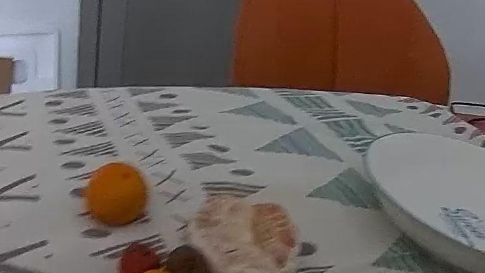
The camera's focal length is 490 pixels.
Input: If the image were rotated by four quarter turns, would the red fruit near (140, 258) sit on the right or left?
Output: left
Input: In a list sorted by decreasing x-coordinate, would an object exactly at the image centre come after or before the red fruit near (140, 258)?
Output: before
